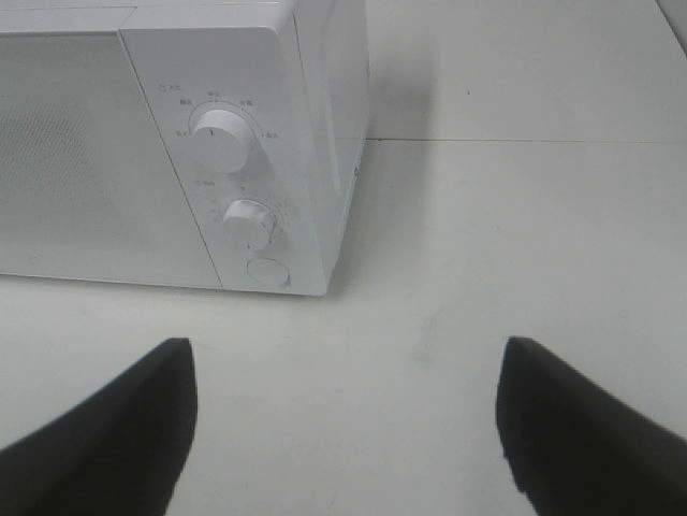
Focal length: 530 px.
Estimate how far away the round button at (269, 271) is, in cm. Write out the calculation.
Actual span ~ 3.4 cm
Edges: (248, 271), (288, 271)
Span in the image = 288 - 248 = 40 px
Depth = focal length * actual span / span in the image = 530 * 3.4 / 40 = 45.0 cm
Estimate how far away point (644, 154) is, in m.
0.566
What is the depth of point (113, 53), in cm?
31.3
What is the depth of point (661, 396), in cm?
38.4
